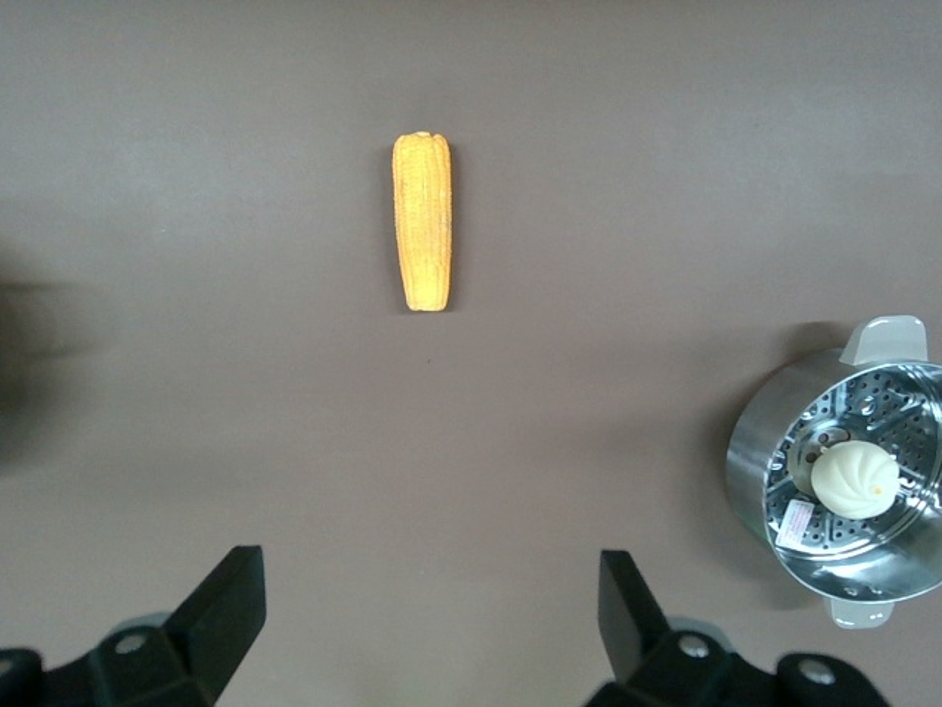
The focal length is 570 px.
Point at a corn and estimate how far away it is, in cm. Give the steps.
Position in the image: (420, 153)
Edge pixels: (419, 133), (427, 309)
Span in pixels = sqrt((427 - 419)**2 + (309 - 133)**2) = 176 px
True span ~ 15.0 cm
Depth = focal length * true span / span in pixels = 570 * 15.0 / 176 = 48.6 cm
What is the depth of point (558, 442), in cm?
58.0
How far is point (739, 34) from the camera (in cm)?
50.9
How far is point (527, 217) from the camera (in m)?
0.54
